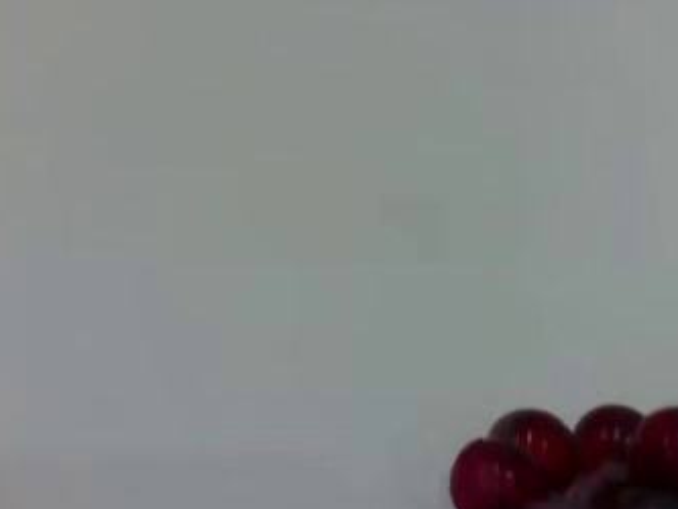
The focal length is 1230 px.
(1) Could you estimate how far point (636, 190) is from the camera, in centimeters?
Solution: Roughly 37.4 centimeters.
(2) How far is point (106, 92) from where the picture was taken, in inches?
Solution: Roughly 17.2 inches.
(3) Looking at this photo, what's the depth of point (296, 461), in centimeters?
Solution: Roughly 29.8 centimeters.
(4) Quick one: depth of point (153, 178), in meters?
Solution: Roughly 0.394 meters.
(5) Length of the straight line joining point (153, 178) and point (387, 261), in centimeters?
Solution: Roughly 8.7 centimeters.
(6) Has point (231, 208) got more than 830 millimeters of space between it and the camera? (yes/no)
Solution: No.
